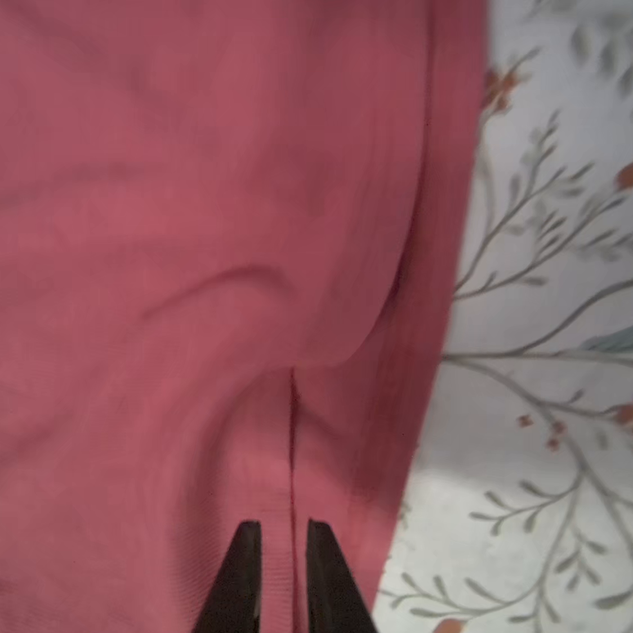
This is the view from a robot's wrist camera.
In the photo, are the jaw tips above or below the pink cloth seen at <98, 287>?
below
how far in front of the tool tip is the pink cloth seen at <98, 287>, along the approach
7.9 centimetres
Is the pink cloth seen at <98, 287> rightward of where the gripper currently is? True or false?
false
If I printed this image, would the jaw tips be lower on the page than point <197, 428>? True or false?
true
